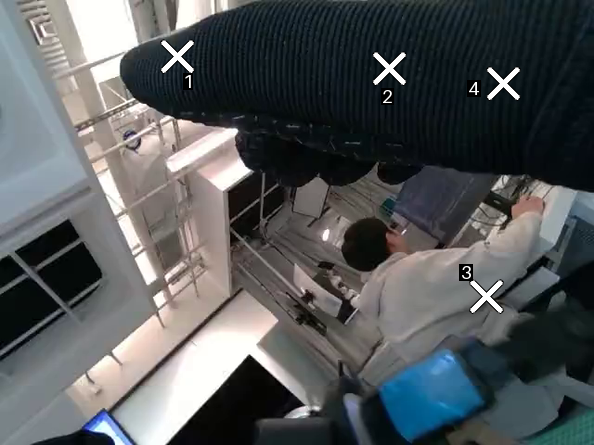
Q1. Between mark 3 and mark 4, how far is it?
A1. 1.002 m

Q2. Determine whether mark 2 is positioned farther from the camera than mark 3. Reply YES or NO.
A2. NO

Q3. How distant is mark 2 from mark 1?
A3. 0.044 m

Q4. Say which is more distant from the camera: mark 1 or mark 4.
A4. mark 1

